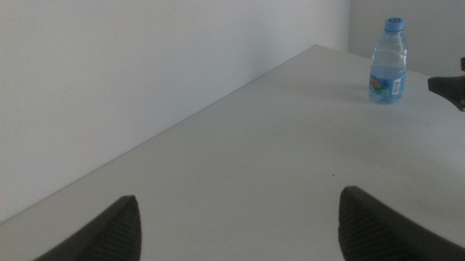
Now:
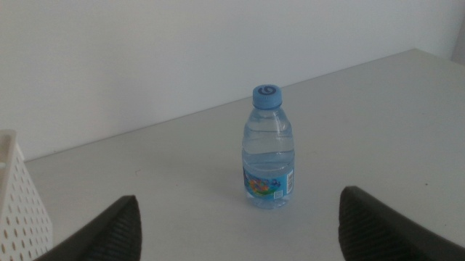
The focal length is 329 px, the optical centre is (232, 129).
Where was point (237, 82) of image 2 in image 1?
[166, 112]
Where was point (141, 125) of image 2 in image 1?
[82, 174]
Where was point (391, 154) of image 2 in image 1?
[305, 153]
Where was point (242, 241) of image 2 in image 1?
out of view
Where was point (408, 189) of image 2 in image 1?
[321, 182]
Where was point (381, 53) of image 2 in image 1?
[288, 56]
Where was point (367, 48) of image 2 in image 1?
[275, 55]
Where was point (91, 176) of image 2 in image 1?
[44, 237]
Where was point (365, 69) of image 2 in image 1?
[277, 74]
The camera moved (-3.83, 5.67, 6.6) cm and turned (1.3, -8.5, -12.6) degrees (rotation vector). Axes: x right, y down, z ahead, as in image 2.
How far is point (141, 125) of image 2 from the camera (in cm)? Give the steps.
In image 1: (82, 174)
Lens distortion: small
Without the rotation = (82, 174) rotated by (-1.3, 8.5, 12.6) degrees = (130, 152)
Shift in y = 152 - 125 = 27 px
Pixels from centre = 152 - 129 = 23 px
Depth = (focal length * move down - pixels from centre * move ahead) / shift = (329 * 5.67 - 23 * 6.6) / 27 = (1865.43 - 151.8) / 27 = 1713.63 / 27 = 63.5 cm
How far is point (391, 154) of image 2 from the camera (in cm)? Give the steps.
In image 1: (305, 153)
Lens distortion: small
Without the rotation = (305, 153) rotated by (-1.3, 8.5, 12.6) degrees = (350, 183)
Shift in x = 350 - 391 = -41 px
Pixels from centre = 350 - 232 = 118 px
Depth = (focal length * move right - pixels from centre * move ahead) / shift = (329 * (-3.83) - 118 * 6.6) / (-41) = (-1260.07 - 778.8) / (-41) = -2038.87 / (-41) = 49.7 cm
